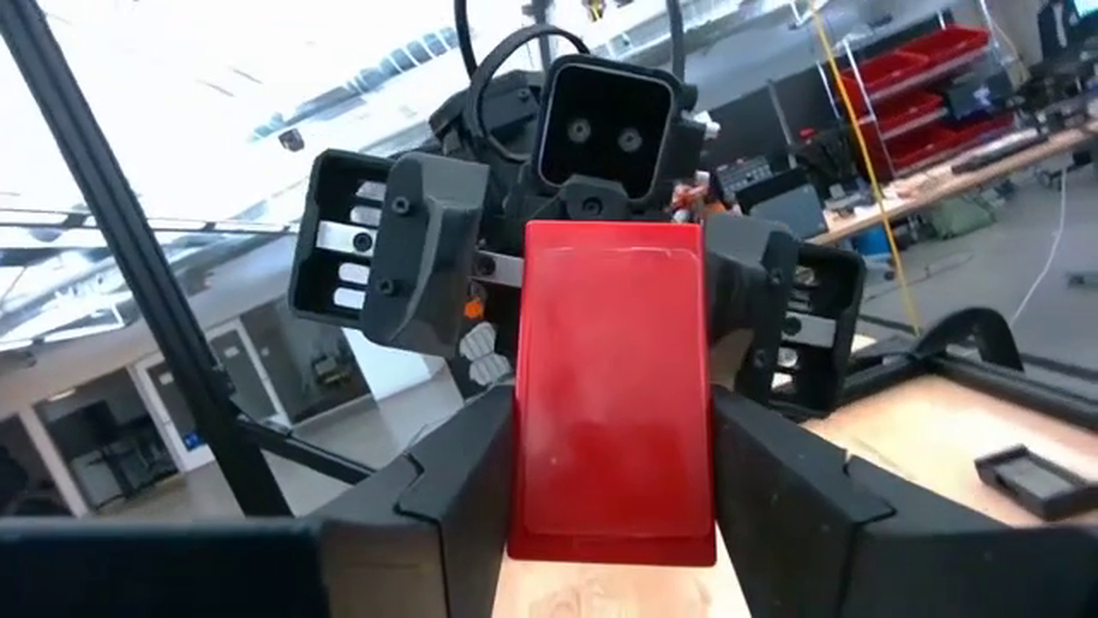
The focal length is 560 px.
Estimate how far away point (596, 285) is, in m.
0.103
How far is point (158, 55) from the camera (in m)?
3.208
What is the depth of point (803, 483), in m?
0.067
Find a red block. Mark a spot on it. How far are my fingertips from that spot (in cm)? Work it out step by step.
Where the fingertips would meet: at (605, 406), depth ≈ 10.9 cm
Red block: at (613, 387), depth ≈ 9.8 cm
Ahead = object depth − fingertip depth = 9.8 − 10.9 = -1.1 cm
Right of the fingertips ≈ 0.0 cm
Down from the fingertips ≈ -0.5 cm
Straight-line distance = √(ahead² + right² + down²) = √((-1.1)² + 0.0² + (-0.5)²) = 1.2 cm
